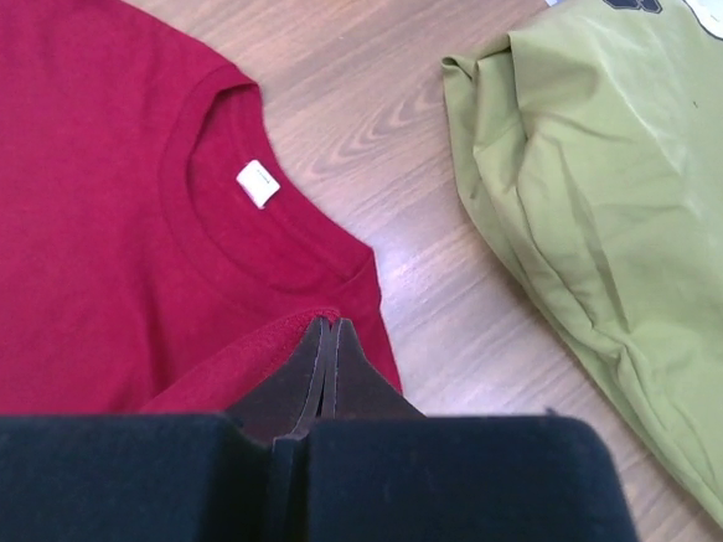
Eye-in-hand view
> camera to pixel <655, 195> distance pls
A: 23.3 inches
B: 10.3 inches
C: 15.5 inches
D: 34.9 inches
B
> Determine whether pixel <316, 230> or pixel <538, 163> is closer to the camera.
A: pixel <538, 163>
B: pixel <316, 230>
A
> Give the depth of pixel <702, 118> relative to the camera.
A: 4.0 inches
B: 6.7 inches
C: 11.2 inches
C
